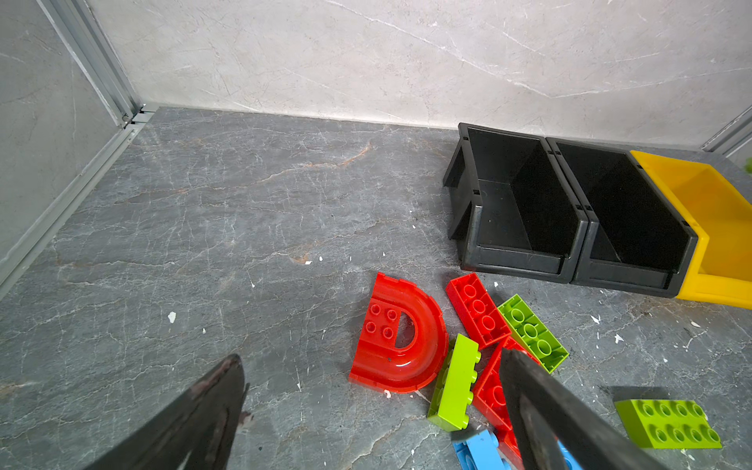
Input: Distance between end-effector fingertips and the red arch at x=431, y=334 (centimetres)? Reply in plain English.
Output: Straight-line range from the fingertips to the red arch at x=431, y=334: 17.0 centimetres.
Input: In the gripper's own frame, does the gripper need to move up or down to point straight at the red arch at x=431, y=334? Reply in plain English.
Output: In the tool frame, pointing straight at the red arch at x=431, y=334 requires the gripper to move down.
